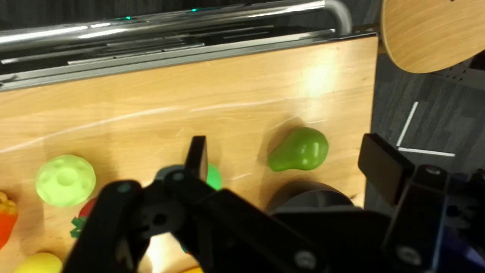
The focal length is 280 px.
Prompt: Which is nearer the right edge of the frame, the green avocado or the green ball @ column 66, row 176?
[a] the green avocado
[b] the green ball
Response: a

Prompt: If the green avocado were nudged slightly to the left from the camera's view, would the green avocado and the green ball end up closer together or further apart?
[a] further apart
[b] closer together
Response: b

